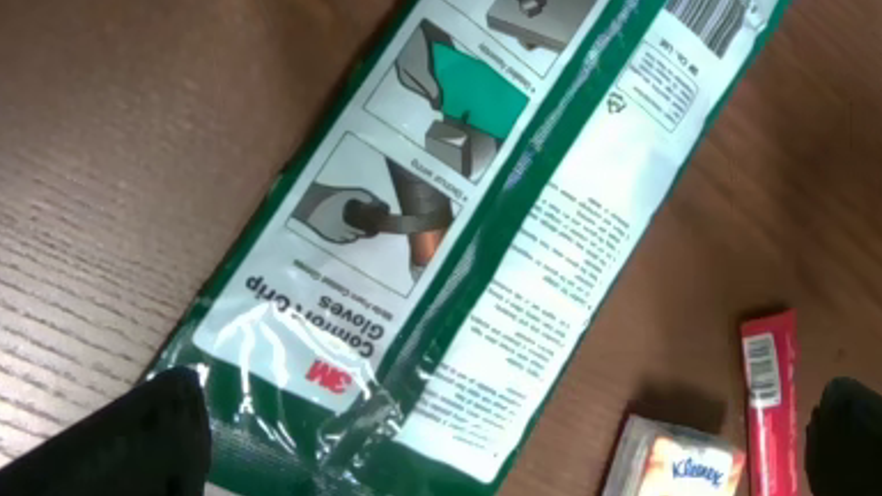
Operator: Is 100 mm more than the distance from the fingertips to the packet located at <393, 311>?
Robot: no
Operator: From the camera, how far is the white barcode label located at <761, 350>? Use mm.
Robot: 339 mm
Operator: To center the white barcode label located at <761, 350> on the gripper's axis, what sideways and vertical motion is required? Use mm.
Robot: right: 113 mm, down: 158 mm
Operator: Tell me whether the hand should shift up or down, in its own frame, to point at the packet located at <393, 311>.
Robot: down
